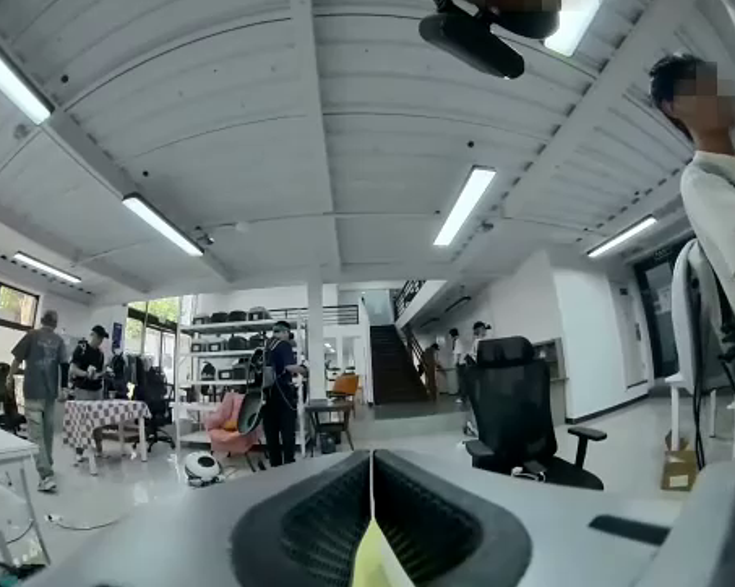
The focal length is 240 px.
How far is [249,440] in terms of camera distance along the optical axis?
2.238 m

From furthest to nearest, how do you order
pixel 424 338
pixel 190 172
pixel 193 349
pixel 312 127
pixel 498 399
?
pixel 424 338 > pixel 193 349 > pixel 190 172 > pixel 312 127 > pixel 498 399

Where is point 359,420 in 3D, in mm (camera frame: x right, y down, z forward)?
(-131, 1996, 3519)

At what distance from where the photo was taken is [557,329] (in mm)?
3157

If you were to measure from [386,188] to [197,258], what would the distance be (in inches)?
113.80

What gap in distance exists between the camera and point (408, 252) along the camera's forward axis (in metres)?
3.843

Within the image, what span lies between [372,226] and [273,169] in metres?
1.404

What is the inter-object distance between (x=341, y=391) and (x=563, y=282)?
4.145m

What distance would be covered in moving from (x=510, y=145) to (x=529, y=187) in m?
0.523

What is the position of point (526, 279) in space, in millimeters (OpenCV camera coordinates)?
(2740, -306, 3853)

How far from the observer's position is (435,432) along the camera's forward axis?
338.6 cm

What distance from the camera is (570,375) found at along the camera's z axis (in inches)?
111.29

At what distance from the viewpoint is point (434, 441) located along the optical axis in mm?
2908

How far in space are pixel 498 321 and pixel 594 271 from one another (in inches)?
78.99

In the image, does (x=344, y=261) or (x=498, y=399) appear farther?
(x=344, y=261)

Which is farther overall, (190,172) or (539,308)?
(539,308)

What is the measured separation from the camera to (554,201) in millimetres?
2593

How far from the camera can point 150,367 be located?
4.636m

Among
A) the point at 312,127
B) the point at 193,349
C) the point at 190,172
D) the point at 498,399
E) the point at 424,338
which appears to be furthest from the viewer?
the point at 424,338

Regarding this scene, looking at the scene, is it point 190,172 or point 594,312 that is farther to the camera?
point 594,312

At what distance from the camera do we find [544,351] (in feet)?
10.864

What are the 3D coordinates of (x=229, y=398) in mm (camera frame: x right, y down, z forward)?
(-1823, 1325, 2775)

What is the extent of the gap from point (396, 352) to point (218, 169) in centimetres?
475.0
